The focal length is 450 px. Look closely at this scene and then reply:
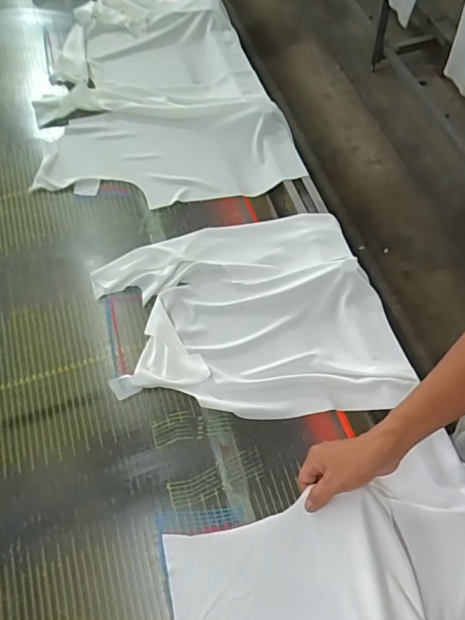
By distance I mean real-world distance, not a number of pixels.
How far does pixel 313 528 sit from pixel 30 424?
1.477 feet

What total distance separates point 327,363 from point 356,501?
211 millimetres

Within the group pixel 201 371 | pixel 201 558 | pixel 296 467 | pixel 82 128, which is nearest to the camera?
pixel 201 558

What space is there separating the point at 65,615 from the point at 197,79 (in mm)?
995

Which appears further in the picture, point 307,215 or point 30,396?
point 307,215

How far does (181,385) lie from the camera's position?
67.8 centimetres

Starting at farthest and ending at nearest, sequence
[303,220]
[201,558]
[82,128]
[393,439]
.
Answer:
[82,128] > [303,220] > [201,558] > [393,439]

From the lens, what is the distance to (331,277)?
71.1 centimetres

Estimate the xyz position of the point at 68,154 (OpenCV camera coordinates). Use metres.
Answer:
(-0.320, -0.300, 0.939)

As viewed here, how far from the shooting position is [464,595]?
50.4 centimetres

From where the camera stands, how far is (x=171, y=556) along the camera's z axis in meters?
0.562

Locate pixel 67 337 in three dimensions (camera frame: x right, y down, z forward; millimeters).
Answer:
(-266, 47, 741)

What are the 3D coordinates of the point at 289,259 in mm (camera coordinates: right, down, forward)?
(98, -84, 779)

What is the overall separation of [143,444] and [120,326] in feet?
0.671

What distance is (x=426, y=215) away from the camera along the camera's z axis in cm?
179.2

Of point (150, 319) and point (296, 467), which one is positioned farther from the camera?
point (150, 319)

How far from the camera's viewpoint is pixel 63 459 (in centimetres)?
63.9

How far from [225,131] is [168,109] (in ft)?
0.443

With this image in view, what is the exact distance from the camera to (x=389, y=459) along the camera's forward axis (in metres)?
0.501

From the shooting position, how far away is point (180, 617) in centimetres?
52.5

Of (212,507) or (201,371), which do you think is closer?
(212,507)

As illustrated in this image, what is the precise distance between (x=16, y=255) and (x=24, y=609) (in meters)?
0.565

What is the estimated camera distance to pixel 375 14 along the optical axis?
217.0cm
